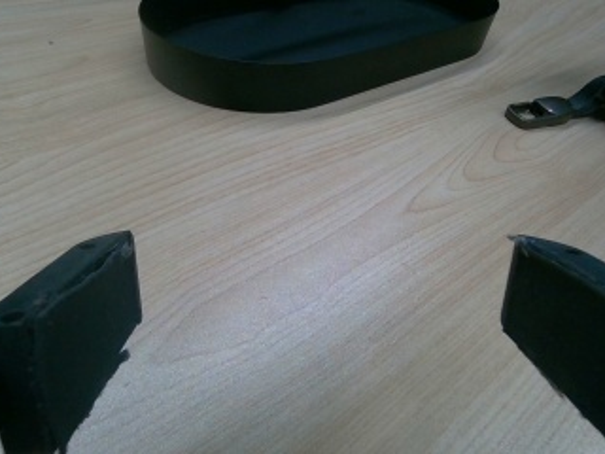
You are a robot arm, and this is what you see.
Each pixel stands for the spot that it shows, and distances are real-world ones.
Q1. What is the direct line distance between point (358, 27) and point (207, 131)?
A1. approx. 19.6 centimetres

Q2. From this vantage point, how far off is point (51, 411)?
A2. approx. 6.0 centimetres

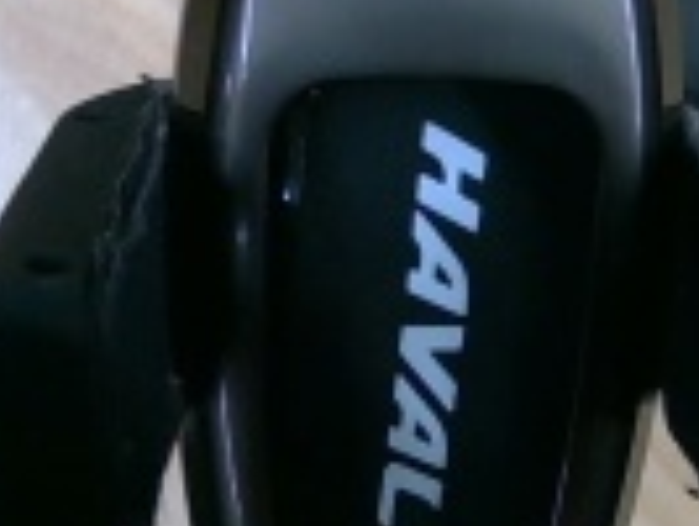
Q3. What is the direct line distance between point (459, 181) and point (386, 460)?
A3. approx. 2.3 centimetres

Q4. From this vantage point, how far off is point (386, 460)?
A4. approx. 9.1 centimetres

